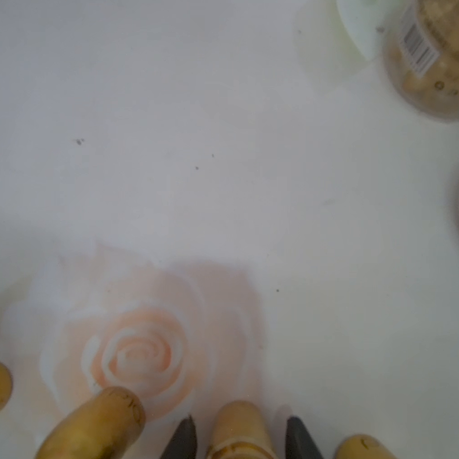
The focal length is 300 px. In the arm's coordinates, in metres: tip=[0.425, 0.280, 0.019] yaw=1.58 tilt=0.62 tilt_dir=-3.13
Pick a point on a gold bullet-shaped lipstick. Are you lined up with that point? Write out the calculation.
Gold bullet-shaped lipstick: pixel (81, 451)
Where the gripper would land if lowered straight down: (242, 431)
Error right in the picture ≈ -0.037 m
Error up in the picture ≈ 0.004 m
Picture right, in the arm's axes = (cos(yaw), sin(yaw)) = (cos(1.58), sin(1.58)) = (-0.009, 1.000)
Picture up, in the arm's axes = (-sin(yaw), cos(yaw)) = (-1.000, -0.009)
Move = error right × picture right + error up × picture up = -0.037 × (-0.009, 1.000) + 0.004 × (-1.000, -0.009) = (-0.004, -0.037) m
Target = tip + move = (0.425, 0.280) + (-0.004, -0.037) = (0.421, 0.243) m
Length of the move = √((-0.004)² + (-0.037)²) = 0.037 m
Lined up (within 0.02 m)? 0.037 ≥ 0.02, so no
